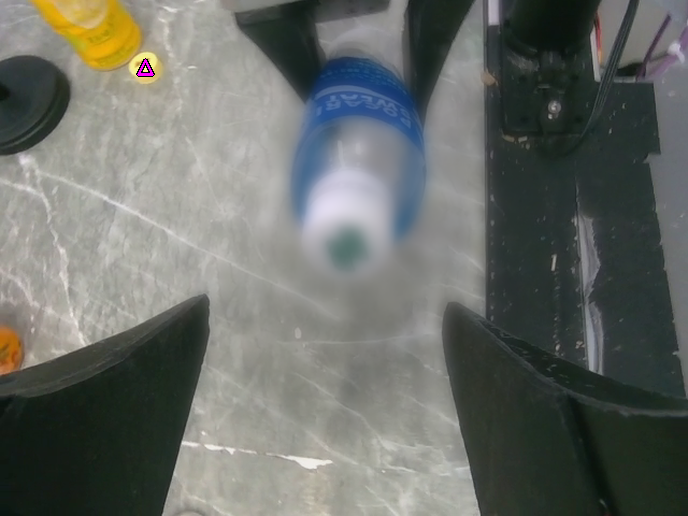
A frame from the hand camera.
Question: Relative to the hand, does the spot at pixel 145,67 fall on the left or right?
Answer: Left

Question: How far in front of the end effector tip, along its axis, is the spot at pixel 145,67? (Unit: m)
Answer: 0.325 metres

